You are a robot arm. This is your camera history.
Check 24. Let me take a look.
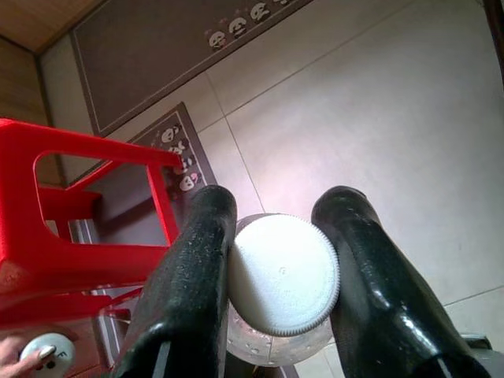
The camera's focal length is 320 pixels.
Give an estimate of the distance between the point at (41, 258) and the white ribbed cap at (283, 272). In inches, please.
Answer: About 20.4 inches
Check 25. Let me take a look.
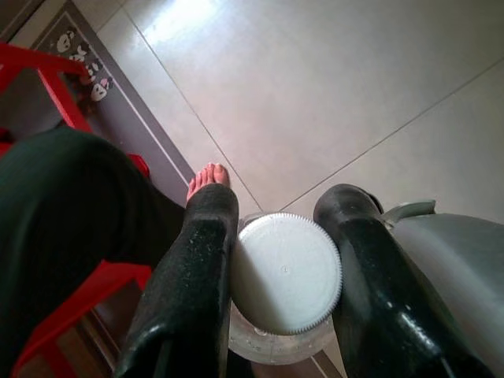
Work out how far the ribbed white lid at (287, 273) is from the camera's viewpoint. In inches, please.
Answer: About 2.8 inches
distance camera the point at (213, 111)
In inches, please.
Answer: About 27.4 inches
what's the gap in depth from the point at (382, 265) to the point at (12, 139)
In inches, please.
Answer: About 32.4 inches
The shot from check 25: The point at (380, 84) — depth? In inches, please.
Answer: About 23.8 inches
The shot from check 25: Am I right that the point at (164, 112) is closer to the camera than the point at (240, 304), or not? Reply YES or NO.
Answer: NO
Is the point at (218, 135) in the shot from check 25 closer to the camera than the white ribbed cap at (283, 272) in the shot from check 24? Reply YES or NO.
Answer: NO
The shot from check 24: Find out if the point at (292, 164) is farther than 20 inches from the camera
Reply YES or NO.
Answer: YES
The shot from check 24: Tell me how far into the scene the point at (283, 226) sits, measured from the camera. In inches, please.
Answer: About 3.1 inches
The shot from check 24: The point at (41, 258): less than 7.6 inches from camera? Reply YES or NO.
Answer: NO
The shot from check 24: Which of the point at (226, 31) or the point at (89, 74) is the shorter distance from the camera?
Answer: The point at (226, 31)
